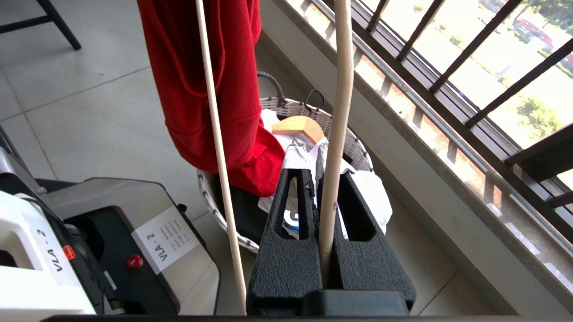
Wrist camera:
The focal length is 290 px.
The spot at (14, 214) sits 0.332 m from the camera.
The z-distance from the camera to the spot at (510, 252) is 0.746 m.
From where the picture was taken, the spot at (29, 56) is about 1.052 m away.
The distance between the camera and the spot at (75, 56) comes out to 1.082 m.
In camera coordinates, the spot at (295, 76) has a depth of 1.147 m.
